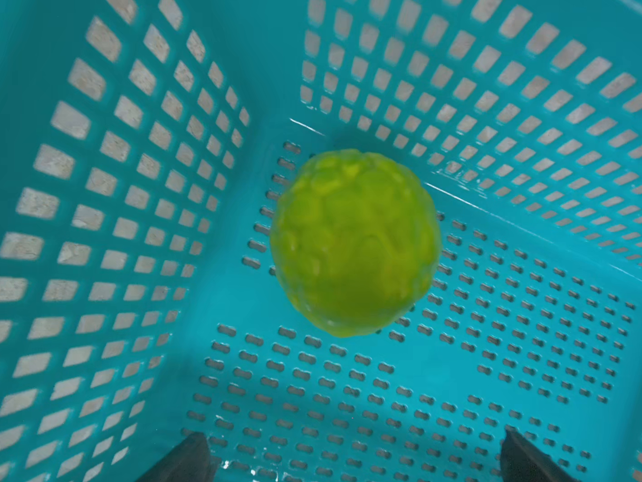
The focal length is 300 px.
Query: What's the distance from the claw tips to the blue basket at pixel x=547, y=204?
Options: 34 in | 11 in | 6 in | 19 in
Result: 6 in
